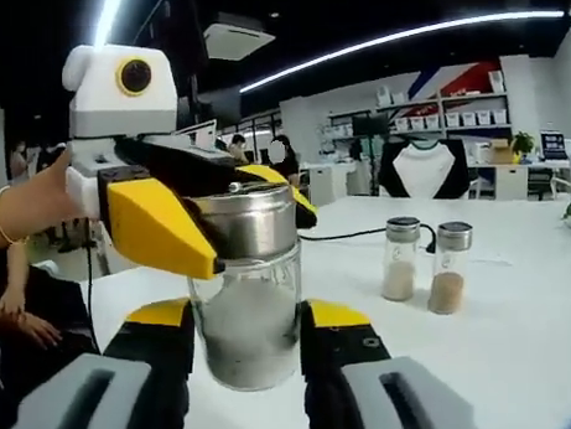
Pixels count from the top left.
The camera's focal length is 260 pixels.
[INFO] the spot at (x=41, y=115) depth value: 3.499 meters.
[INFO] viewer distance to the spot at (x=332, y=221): 0.880 meters.
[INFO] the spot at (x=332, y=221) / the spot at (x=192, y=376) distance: 0.704 meters.
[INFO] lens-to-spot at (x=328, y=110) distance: 5.652 meters.
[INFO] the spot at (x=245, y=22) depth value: 2.437 meters.
